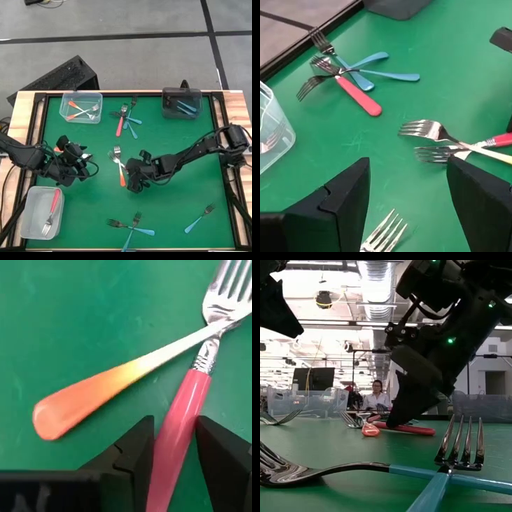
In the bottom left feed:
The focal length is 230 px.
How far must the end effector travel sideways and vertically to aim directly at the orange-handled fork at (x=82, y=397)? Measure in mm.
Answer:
left: 45 mm, up: 12 mm
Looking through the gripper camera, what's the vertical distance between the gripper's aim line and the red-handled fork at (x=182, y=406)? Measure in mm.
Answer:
up: 8 mm
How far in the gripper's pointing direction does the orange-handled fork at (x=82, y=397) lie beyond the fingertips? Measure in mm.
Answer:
about 6 mm
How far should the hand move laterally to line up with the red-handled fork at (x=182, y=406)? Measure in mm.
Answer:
right: 3 mm
